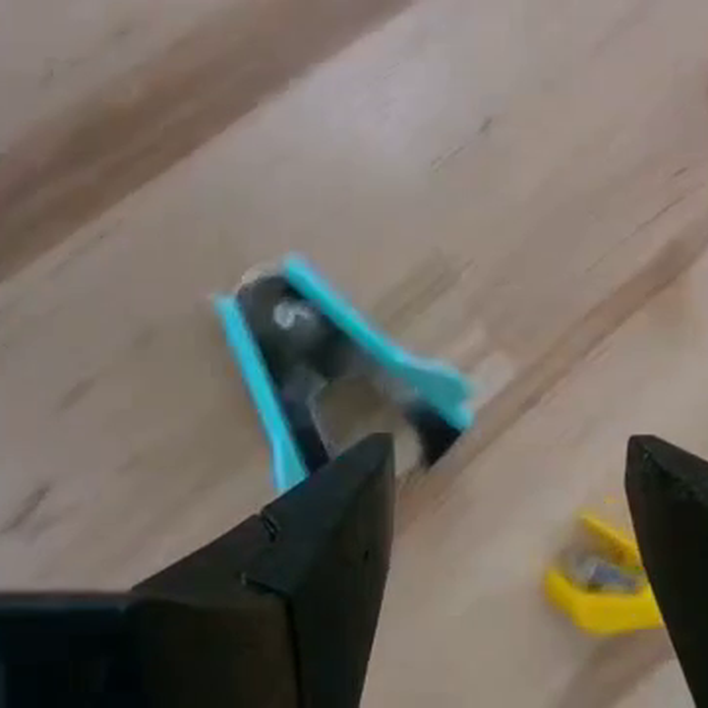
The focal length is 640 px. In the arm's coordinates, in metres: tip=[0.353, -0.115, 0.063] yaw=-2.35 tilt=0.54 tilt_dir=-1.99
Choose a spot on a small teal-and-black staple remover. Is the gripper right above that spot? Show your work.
Small teal-and-black staple remover: at (333, 374)
Spot straight below the gripper: (399, 413)
Offset right in the picture ≈ -0.015 m
Offset up in the picture ≈ 0.011 m
Picture right, in the arm's axes = (cos(yaw), sin(yaw)) = (cos(-2.35), sin(-2.35)) = (-0.703, -0.711)
Picture up, in the arm's axes = (-sin(yaw), cos(yaw)) = (0.711, -0.703)
Move = offset right · picture right + offset up · picture up = -0.015 · (-0.703, -0.711) + 0.011 · (0.711, -0.703) = (0.018, 0.003) m
Goal = tip + move = (0.353, -0.115) + (0.018, 0.003) = (0.371, -0.112) m
Distance to move = √(0.018² + 0.003²) = 0.018 m
Lined up (within 0.02 m)? 0.018 < 0.02, so yes
